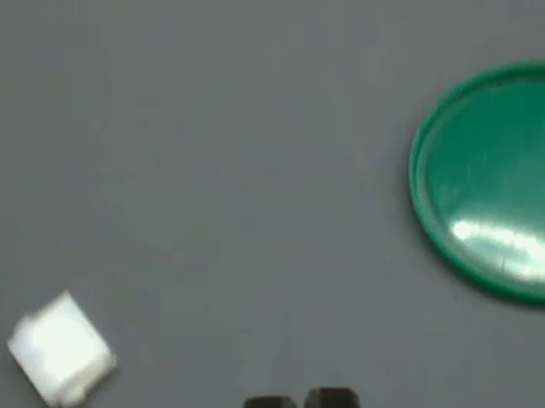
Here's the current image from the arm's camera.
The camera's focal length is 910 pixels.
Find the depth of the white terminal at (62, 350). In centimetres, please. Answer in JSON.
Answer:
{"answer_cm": 27.4}
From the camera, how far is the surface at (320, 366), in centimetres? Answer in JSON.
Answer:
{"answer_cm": 27.6}
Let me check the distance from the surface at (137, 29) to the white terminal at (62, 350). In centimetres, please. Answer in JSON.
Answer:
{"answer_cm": 13.5}
